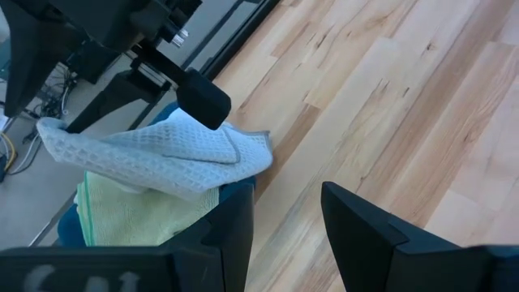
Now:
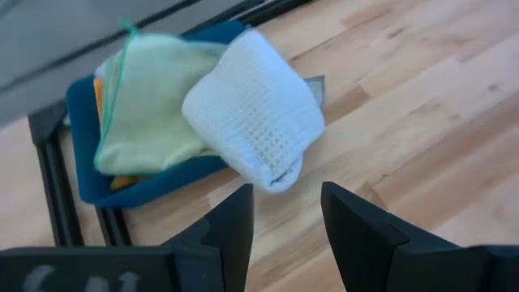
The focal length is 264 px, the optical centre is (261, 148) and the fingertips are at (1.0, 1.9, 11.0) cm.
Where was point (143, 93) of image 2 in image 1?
[114, 203]
